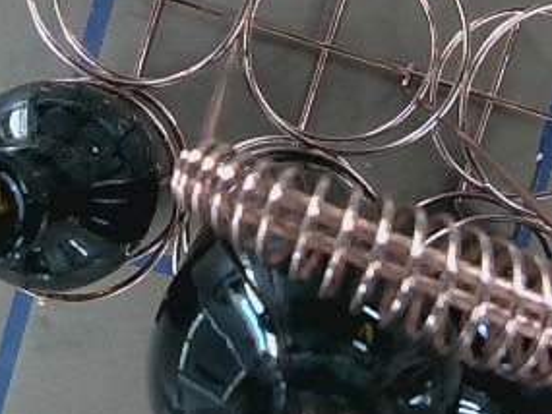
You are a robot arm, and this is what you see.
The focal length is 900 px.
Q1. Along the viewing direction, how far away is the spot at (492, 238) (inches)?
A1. 5.6 inches

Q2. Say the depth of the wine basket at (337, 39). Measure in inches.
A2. 17.6 inches

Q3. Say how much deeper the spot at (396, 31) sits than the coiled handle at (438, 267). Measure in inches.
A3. 12.2 inches

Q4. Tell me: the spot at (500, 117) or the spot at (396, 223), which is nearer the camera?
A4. the spot at (396, 223)

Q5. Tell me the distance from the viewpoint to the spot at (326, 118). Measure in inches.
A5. 17.8 inches

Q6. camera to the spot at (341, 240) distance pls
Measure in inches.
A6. 5.3 inches

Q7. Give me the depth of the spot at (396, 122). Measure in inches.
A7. 15.8 inches

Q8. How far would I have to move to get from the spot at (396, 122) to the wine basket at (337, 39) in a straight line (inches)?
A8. 2.7 inches

